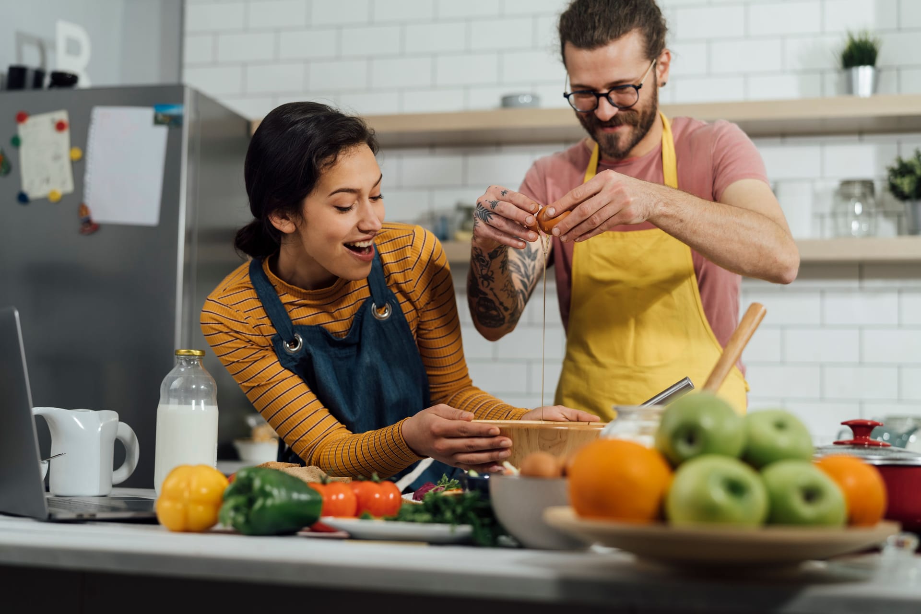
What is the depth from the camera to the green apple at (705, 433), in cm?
79.4
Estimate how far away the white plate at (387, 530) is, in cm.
101.1
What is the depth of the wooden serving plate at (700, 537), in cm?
74.7
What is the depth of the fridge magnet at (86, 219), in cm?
311.9
